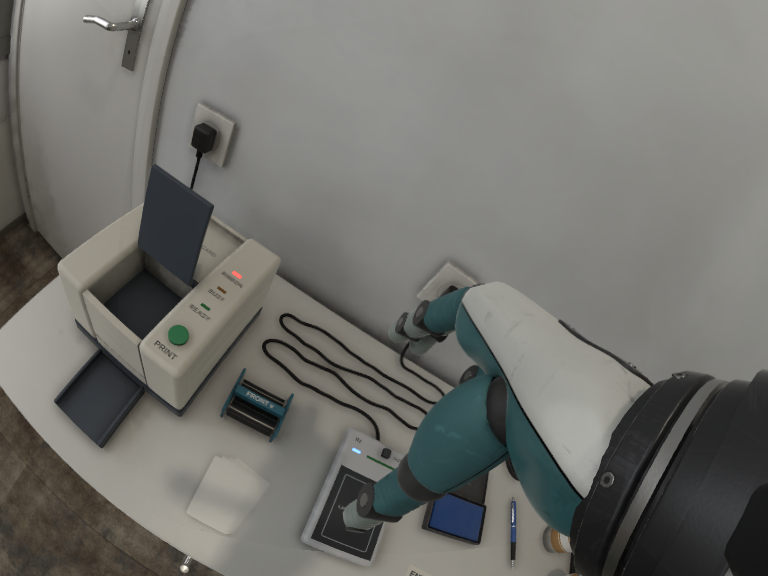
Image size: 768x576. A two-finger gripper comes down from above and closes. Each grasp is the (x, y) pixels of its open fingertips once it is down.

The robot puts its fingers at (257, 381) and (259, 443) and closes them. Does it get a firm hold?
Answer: Yes

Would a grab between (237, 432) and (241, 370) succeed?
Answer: No

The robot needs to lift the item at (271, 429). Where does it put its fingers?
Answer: [[246, 434], [268, 388]]

